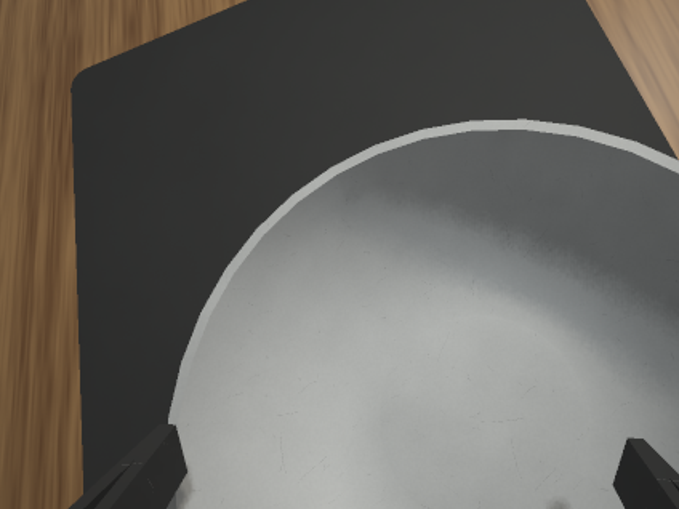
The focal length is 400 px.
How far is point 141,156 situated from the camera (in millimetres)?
196

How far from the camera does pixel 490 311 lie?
0.393 feet

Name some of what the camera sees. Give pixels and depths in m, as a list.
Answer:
- bowl (502,400): 0.110 m

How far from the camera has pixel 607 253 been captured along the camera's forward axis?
102mm

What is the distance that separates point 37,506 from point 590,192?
0.214 meters

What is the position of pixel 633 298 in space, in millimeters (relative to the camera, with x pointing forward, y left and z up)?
(99, -83, -13)

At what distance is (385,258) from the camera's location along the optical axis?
0.128 meters

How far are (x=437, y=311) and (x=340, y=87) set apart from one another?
105 millimetres

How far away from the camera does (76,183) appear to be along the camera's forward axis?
20.4 centimetres

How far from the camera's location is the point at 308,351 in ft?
0.416

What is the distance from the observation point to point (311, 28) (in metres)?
0.188

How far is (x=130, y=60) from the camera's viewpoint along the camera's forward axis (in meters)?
0.219

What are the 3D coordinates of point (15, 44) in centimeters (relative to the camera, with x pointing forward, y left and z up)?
(25.3, 16.9, 11.2)

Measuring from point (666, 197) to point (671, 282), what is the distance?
2.3 cm
